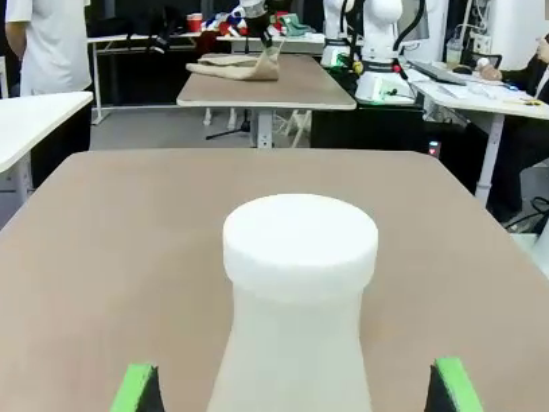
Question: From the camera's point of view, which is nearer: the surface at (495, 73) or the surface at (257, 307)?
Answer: the surface at (257, 307)

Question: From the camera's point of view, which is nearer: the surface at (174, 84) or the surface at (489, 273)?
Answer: the surface at (489, 273)

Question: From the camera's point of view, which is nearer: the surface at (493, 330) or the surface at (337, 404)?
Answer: the surface at (337, 404)

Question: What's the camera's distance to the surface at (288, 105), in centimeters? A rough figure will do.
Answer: about 157 cm

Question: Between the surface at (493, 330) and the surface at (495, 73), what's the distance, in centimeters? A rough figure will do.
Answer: about 218 cm

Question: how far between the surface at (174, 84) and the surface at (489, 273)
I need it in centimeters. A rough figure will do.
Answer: about 448 cm

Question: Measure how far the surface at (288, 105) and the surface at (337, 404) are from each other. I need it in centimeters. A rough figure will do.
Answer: about 147 cm

